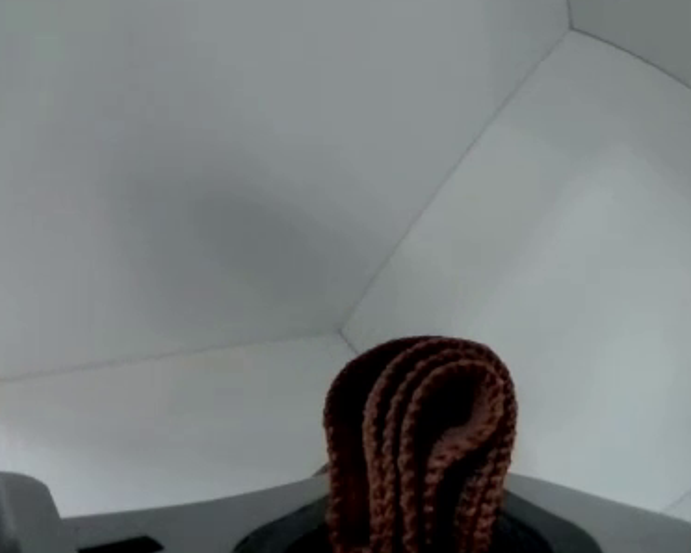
Q1. Estimate depth: pixel (678, 438). Measure in cm.
A1. Pixel (678, 438) sits about 6.6 centimetres away.

Q2. What's the camera depth reading for pixel (535, 494) (cm)?
A2. Depth: 5.3 centimetres.

Q3. Report the point-to-point distance between pixel (365, 299) and pixel (554, 117). Measure in cm.
A3. roughly 17.6 centimetres

Q4. Please report the distance between the lens and pixel (528, 192). Measure in cm.
A4. The camera is 14.1 centimetres from pixel (528, 192).

Q5. How much more remote from the camera is pixel (365, 299) than pixel (554, 117) (cm)?
A5. 7.6 centimetres farther.

Q6. In this picture, how far from the camera is pixel (355, 299) (cm)?
A6. Roughly 21.2 centimetres.

Q7. Is the separation between pixel (430, 329) and the camera under 40 centimetres? Answer yes or no.
A7. yes

